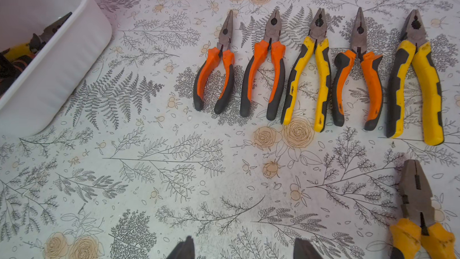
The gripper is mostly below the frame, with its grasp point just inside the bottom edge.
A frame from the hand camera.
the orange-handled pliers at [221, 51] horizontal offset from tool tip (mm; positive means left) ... +31
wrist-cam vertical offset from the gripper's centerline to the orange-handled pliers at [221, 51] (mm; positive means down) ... -77
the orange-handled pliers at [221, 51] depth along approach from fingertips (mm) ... 244
